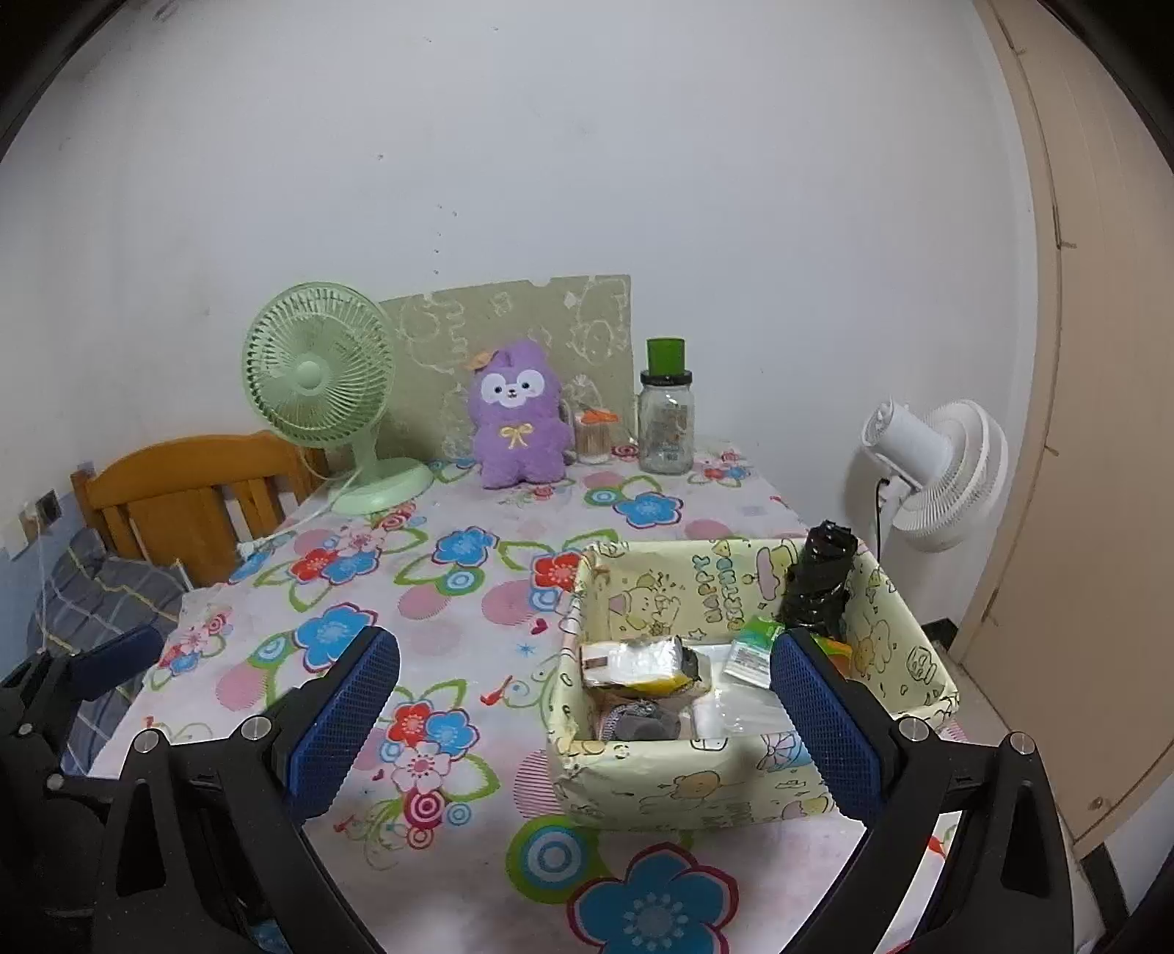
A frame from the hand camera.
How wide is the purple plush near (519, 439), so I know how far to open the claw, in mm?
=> Around 127 millimetres, I'd say.
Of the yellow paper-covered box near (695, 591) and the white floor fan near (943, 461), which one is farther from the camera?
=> The white floor fan, by depth.
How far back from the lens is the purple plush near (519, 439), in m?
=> 0.604 metres or so.
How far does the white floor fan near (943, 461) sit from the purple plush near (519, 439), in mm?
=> Approximately 691 millimetres.
